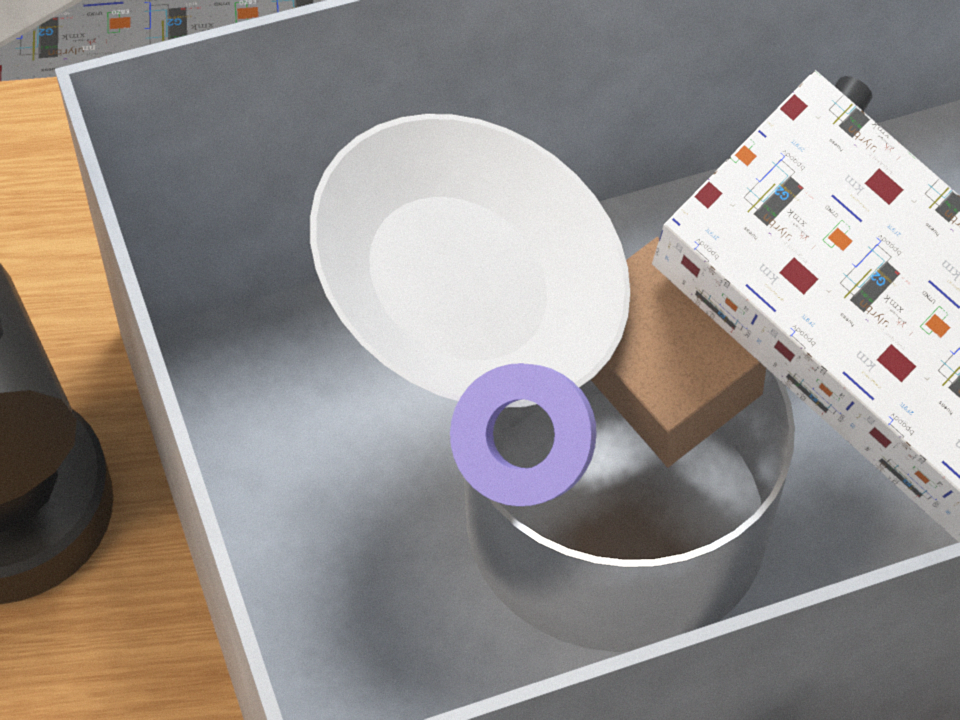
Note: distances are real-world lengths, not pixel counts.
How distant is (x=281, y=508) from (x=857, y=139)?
375 mm

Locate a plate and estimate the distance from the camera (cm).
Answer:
(467, 254), 99.6 cm

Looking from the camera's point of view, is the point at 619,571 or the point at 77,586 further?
the point at 77,586

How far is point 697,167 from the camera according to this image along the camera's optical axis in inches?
48.32

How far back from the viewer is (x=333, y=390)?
113.8 cm

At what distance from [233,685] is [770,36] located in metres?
0.479

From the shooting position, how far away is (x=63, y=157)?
124.4 centimetres

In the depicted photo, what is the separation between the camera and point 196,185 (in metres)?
1.081

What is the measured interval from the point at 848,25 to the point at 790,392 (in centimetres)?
22.1

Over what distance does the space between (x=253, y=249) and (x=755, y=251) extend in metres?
0.337

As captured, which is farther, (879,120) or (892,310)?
(879,120)

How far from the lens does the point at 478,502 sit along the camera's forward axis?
1005mm

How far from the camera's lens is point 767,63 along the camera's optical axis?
1171mm

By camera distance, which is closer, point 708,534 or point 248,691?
point 248,691

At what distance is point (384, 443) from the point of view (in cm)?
111.7

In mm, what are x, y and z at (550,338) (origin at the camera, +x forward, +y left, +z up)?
(985, -35, 11)

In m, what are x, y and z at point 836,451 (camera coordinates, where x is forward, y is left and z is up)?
(1.114, -0.200, -0.051)

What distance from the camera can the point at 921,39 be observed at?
3.953 feet
